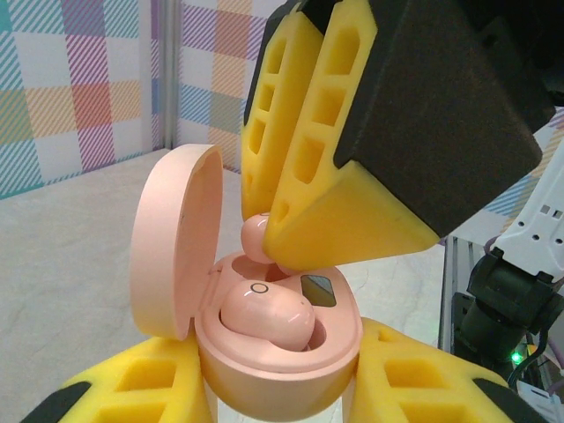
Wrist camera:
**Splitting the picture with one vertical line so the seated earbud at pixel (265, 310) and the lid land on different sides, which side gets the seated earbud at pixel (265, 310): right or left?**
right

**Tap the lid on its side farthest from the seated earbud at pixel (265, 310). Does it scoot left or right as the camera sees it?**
right

